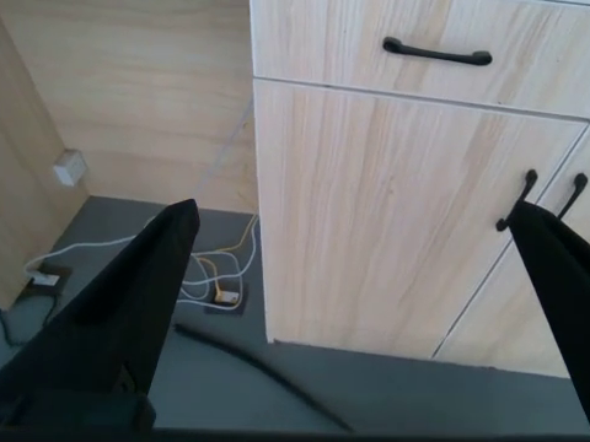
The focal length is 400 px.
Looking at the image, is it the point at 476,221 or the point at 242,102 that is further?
the point at 242,102

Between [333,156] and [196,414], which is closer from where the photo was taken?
[333,156]

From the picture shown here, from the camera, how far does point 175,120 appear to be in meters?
1.197

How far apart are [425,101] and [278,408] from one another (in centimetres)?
84.6

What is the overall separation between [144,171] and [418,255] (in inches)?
38.21

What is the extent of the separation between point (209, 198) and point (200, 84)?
420 millimetres

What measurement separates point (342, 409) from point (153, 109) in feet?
3.138

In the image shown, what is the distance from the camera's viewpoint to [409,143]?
55.0 centimetres

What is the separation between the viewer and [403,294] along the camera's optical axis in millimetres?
838

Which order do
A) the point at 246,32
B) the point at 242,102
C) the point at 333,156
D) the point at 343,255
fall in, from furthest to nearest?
the point at 242,102 → the point at 246,32 → the point at 343,255 → the point at 333,156

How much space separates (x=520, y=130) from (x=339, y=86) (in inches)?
9.55

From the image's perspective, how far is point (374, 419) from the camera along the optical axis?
100.7cm

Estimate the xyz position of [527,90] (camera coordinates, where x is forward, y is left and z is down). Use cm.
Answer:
(46.8, -28.0, -15.7)

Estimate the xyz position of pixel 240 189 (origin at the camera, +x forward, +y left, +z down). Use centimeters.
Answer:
(136.1, 17.0, -10.0)

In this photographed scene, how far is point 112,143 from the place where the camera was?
51.07 inches

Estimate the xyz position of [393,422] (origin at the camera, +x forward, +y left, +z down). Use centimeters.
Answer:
(99.6, -25.1, 50.7)

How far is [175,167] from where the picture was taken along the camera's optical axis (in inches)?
52.42

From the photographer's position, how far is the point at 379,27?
0.445 m

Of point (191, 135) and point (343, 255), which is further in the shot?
point (191, 135)

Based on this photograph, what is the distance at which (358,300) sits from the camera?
87.7 cm

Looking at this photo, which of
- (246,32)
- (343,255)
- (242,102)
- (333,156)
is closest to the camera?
(333,156)

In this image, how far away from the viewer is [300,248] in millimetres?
760

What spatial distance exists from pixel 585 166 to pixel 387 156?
0.900 ft
